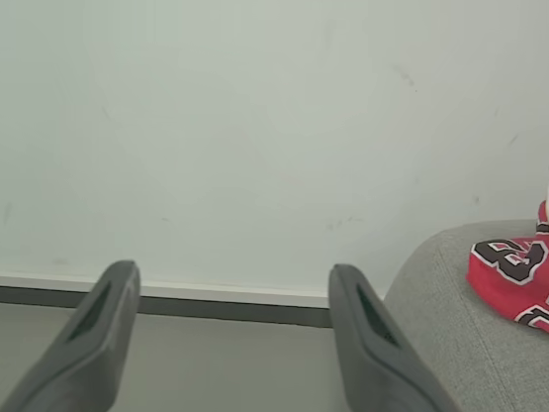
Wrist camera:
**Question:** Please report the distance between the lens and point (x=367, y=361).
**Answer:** 8.2 cm

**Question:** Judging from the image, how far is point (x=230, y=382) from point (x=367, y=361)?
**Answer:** 70.1 cm

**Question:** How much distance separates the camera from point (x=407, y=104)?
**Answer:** 69.0 cm

